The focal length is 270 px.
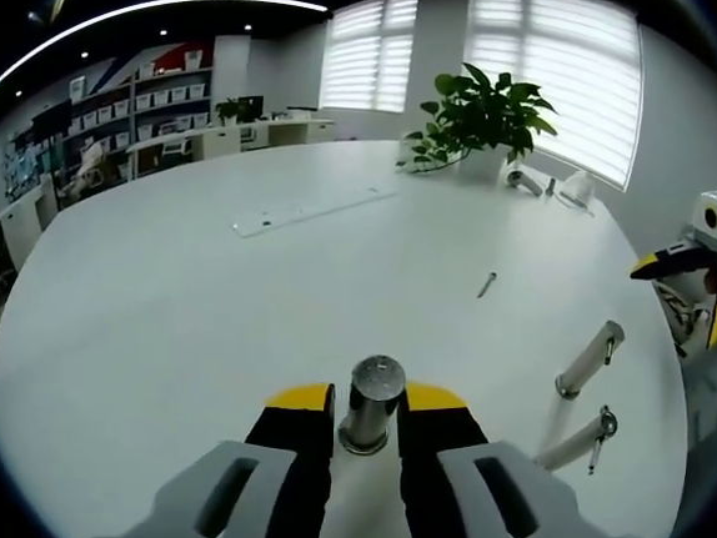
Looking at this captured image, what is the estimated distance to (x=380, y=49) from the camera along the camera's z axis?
2507mm

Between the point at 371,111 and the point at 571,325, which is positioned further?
the point at 371,111

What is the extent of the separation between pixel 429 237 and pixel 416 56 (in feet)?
9.907

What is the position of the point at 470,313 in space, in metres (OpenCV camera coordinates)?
(0.097, 0.039, 0.215)

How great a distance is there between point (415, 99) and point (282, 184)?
2725 mm

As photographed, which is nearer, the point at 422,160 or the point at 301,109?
the point at 422,160

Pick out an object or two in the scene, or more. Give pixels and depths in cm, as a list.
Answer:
- bare upright pin (376, 383): 8.6 cm

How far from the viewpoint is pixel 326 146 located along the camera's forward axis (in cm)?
88.4

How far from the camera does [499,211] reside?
0.468 m

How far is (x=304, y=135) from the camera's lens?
110.61 inches

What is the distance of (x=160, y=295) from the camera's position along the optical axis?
0.637 feet

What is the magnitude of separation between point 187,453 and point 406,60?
344.7cm

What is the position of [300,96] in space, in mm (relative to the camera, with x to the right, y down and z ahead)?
(-1020, -3000, 3834)

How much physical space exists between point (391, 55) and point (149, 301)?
3526 mm

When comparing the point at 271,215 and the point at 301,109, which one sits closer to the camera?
the point at 271,215

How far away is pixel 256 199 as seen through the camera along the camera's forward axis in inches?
15.65

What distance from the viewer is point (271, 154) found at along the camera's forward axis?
0.744 m

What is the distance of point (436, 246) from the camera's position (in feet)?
1.020
